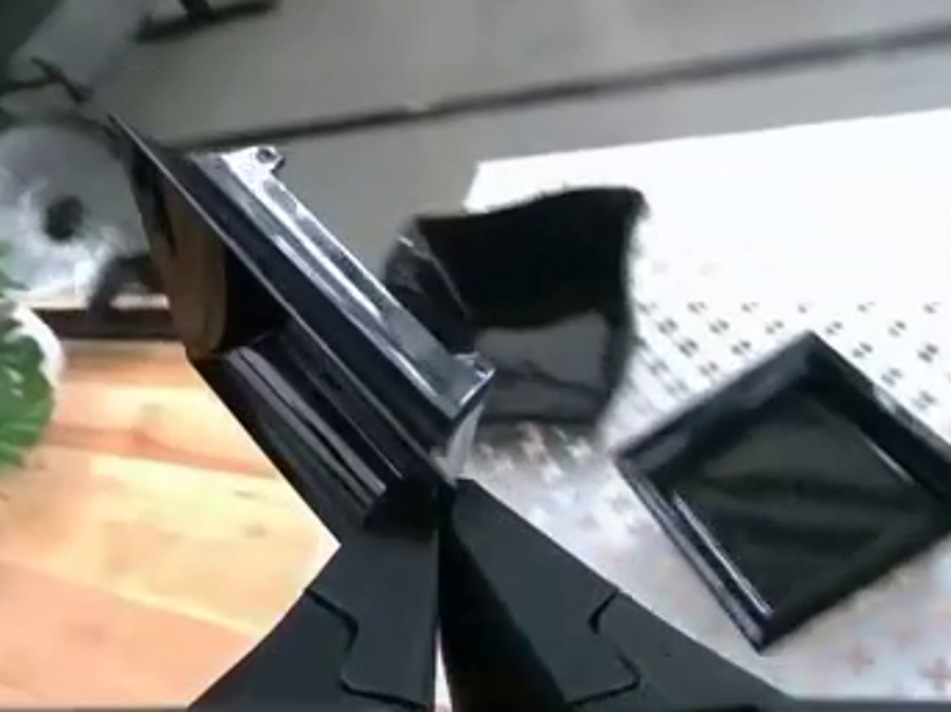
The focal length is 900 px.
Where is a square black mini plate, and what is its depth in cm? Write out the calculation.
Position in the image: (799, 483)
Endpoints: (686, 554), (907, 415)
Span in the image = sqrt((907 - 686)**2 + (554 - 415)**2) = 261 px
Real span ~ 6.2 cm
Distance from the camera = focal length * real span / span in the image = 900 * 6.2 / 261 = 21.4 cm
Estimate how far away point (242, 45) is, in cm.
298.0
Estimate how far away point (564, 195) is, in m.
0.287
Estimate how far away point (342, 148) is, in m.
2.317
